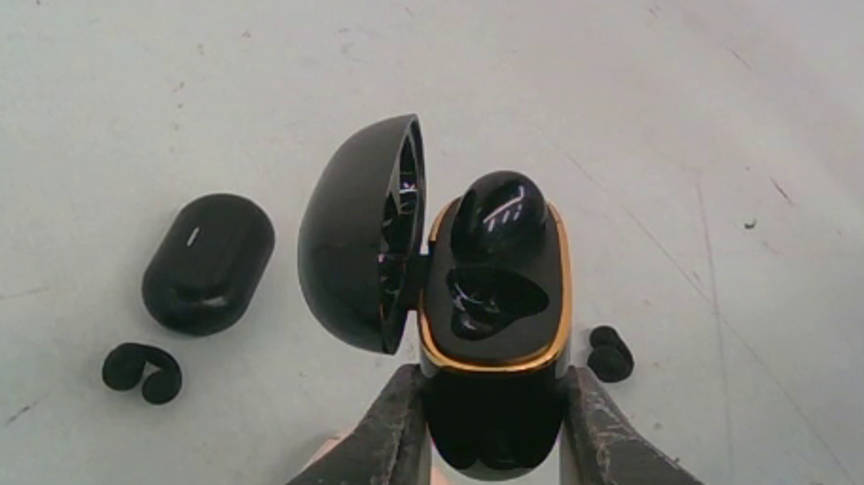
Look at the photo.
| the black charging case at pixel [207, 266] → the glossy black earbud at pixel [503, 215] length | 20.7 cm |
